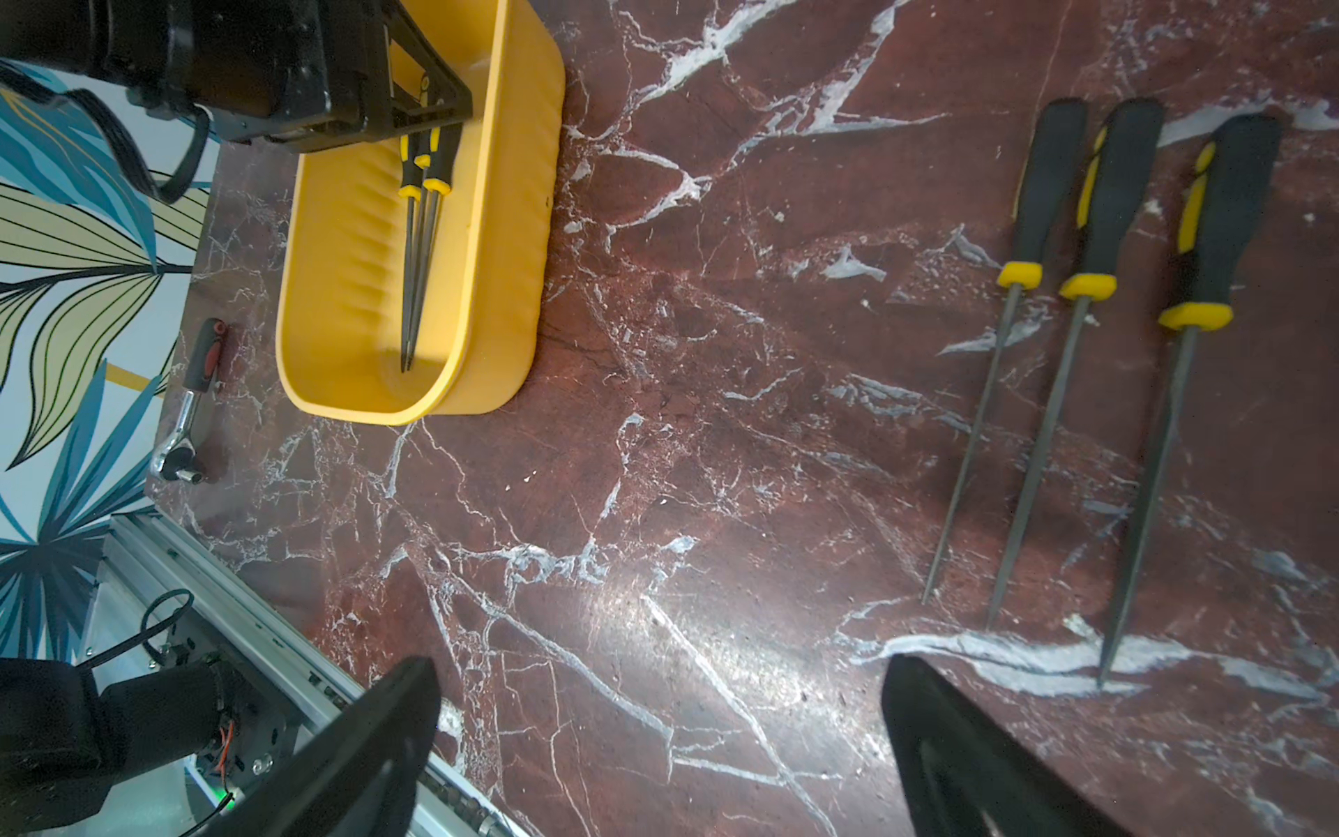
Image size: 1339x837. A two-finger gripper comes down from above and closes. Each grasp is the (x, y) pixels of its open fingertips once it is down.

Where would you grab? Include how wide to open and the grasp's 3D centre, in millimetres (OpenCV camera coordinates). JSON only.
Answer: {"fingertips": [[1020, 352], [1108, 364]], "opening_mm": 25, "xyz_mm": [146, -18, 169]}

